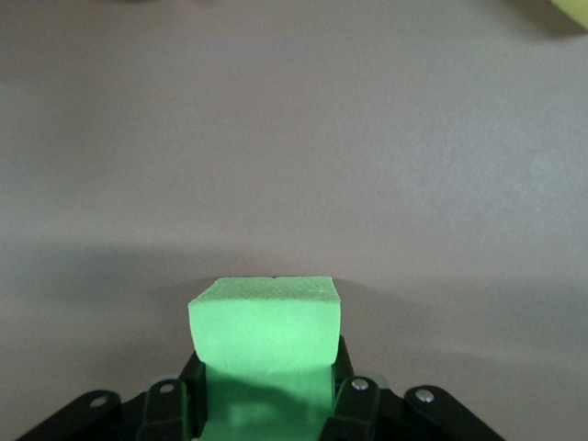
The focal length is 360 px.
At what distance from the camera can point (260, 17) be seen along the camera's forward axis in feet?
0.658

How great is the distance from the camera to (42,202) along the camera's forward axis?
0.690 ft

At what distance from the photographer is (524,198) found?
0.191 m

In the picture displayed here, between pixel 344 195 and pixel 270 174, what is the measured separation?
0.141 feet

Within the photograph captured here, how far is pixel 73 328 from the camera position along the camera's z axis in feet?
0.690

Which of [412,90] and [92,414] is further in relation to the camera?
[412,90]

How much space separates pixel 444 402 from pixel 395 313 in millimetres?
95

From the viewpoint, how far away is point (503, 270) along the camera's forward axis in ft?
0.632

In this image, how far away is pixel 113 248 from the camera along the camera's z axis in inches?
8.18

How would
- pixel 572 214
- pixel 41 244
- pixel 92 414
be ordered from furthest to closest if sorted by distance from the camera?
pixel 41 244 → pixel 572 214 → pixel 92 414

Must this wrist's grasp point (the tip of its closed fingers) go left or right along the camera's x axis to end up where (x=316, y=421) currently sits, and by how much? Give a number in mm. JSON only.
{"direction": "right", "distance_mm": 18}

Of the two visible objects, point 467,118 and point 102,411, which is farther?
point 467,118

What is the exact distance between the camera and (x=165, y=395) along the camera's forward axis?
0.359 ft

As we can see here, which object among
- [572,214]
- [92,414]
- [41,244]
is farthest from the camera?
[41,244]

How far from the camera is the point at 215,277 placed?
204 millimetres

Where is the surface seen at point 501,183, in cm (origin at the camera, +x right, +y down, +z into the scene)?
(11.1, -2.1, 19.2)

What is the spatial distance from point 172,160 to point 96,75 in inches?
2.70

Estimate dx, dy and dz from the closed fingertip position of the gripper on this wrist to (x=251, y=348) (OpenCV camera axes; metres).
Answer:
(-0.006, -0.013, -0.033)

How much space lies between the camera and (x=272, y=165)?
0.201 meters

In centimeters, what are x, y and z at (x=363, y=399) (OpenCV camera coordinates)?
(2.0, 5.3, 10.6)

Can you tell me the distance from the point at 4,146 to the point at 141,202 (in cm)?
9.2

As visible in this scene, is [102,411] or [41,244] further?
[41,244]

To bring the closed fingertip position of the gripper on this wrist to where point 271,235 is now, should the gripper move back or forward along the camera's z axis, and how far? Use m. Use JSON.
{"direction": "forward", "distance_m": 0.037}

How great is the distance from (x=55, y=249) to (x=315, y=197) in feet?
0.518

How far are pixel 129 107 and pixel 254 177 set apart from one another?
85 millimetres

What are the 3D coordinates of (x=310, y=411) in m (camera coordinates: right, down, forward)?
(0.005, 0.070, 0.131)

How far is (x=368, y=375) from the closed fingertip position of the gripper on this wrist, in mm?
66
